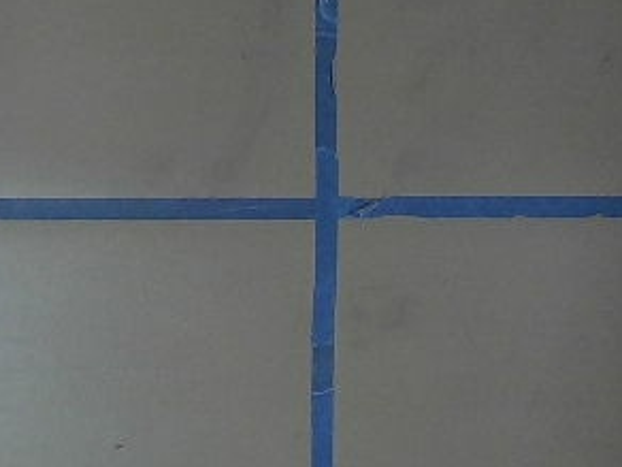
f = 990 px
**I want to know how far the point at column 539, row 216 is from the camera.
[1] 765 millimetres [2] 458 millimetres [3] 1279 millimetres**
2

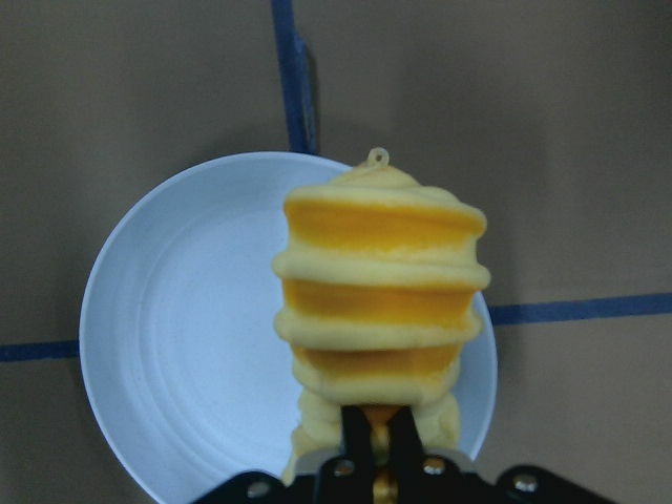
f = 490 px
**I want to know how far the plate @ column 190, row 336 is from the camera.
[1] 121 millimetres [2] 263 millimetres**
2

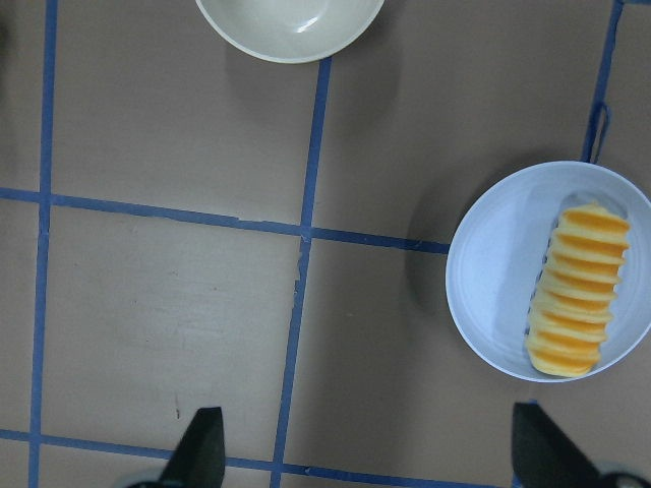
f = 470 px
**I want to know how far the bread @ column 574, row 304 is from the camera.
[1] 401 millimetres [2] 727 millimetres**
1

